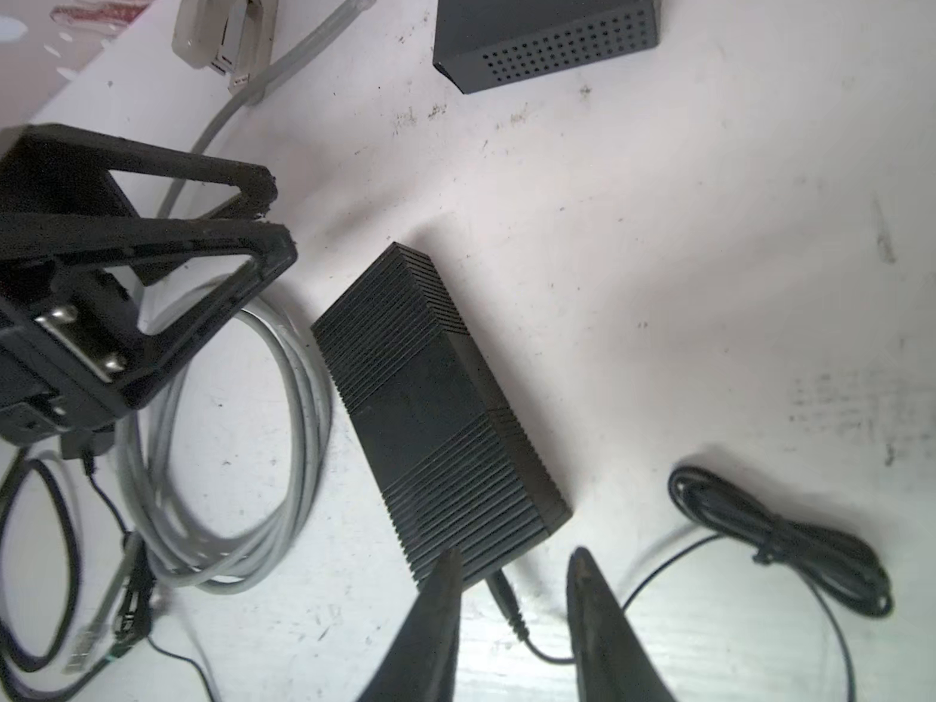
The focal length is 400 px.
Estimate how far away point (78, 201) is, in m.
0.166
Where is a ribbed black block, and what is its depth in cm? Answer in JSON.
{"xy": [470, 494], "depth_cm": 16.3}
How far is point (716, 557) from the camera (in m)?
0.148
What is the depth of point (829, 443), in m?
0.138
